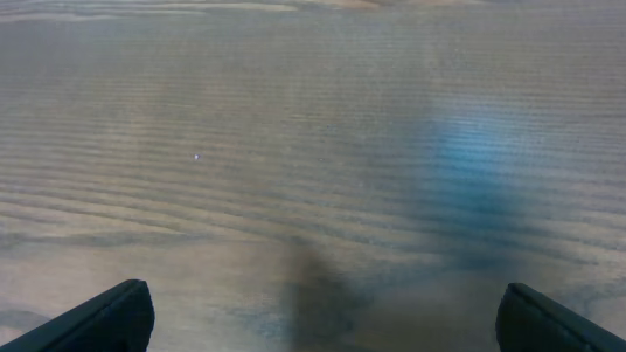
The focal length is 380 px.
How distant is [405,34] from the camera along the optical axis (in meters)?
0.254

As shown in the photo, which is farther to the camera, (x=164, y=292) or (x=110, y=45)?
(x=110, y=45)

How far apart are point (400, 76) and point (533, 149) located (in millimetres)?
88

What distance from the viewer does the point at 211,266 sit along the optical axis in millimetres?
199

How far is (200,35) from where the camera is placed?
29.0 cm

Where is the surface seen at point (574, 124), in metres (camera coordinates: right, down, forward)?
(0.142, -0.028, 0.202)

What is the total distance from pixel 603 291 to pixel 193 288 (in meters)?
0.190

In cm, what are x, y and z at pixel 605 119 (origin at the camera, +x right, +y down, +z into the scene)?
(15.8, -3.0, 19.9)

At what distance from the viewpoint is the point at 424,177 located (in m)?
0.202

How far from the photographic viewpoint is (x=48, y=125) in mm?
270

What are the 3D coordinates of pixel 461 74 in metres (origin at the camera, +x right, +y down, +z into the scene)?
(0.092, -0.063, 0.230)

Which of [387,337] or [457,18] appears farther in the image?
[457,18]

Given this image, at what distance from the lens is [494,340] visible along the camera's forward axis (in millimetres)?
161

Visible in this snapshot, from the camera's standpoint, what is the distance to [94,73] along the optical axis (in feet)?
0.950

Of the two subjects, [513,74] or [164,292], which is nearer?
[164,292]

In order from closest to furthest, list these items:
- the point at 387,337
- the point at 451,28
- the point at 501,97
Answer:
the point at 387,337 → the point at 501,97 → the point at 451,28

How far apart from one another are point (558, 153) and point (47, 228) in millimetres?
293

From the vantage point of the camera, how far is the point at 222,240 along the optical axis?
20.5cm

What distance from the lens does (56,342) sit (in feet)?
0.215

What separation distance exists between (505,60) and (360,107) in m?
0.095

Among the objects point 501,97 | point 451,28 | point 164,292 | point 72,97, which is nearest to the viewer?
point 164,292

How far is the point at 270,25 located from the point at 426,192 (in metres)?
0.173

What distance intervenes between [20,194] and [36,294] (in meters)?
0.074
